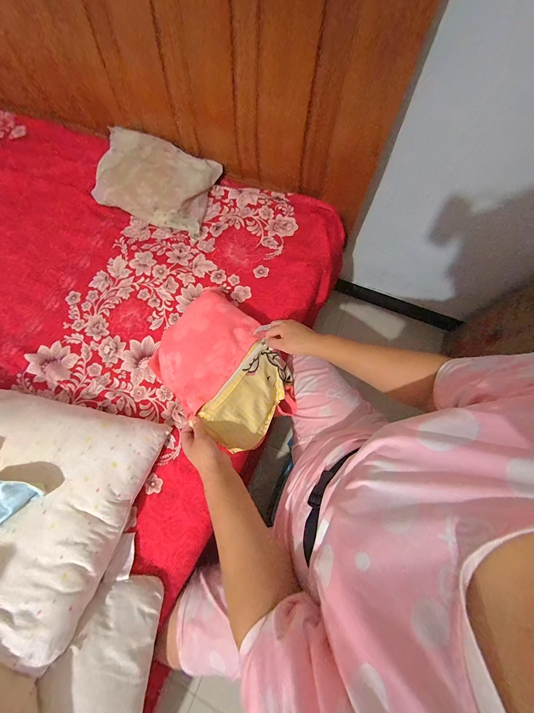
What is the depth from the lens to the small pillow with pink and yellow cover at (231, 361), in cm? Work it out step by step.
Edges: (187, 306), (291, 414)
Physical span across the line of sight: about 34.6 cm
Apparent span = sqrt((291 - 187)^2 + (414 - 306)^2) = 150 px
Focal length: about 260 px
Depth = focal length * physical span / apparent span = 260 * 34.6 / 150 = 60.0 cm
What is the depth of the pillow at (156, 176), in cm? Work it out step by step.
Edges: (99, 161), (208, 202)
Physical span across the line of sight: about 35.6 cm
Apparent span = sqrt((208 - 99)^2 + (202 - 161)^2) = 116 px
Depth = focal length * physical span / apparent span = 260 * 35.6 / 116 = 79.8 cm
